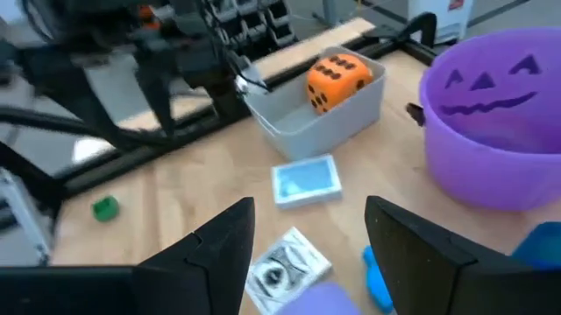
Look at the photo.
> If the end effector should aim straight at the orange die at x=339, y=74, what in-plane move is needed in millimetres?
Go 76 millimeters to the right and 25 millimeters up.
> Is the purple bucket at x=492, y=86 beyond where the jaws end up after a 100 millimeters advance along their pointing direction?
yes
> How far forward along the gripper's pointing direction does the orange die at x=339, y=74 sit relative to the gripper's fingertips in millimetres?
350 millimeters ahead.
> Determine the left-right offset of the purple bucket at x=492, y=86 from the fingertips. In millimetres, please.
I'd say 256 millimeters to the right.
